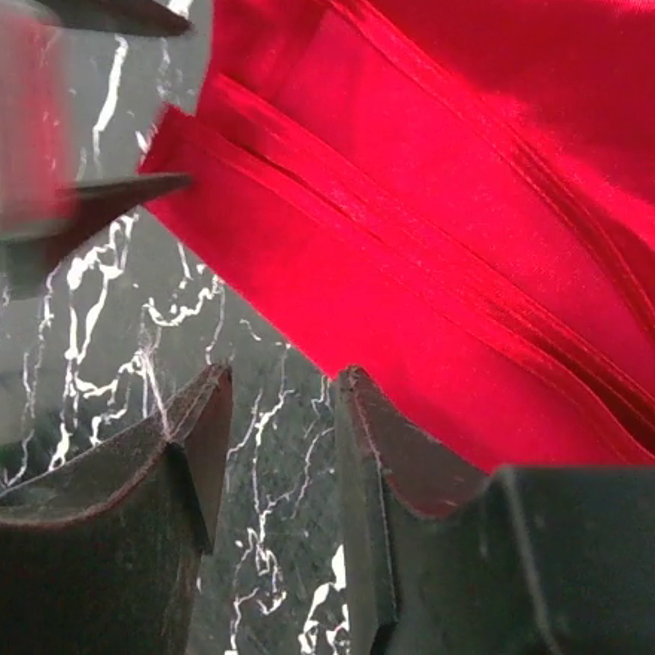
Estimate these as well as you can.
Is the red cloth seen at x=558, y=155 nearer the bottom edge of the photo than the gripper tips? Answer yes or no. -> No.
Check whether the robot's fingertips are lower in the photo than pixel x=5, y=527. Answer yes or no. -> No.
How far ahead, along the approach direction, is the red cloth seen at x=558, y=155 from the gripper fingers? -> That'd be 0.069 metres.
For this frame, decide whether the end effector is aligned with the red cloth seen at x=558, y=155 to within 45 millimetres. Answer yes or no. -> No.
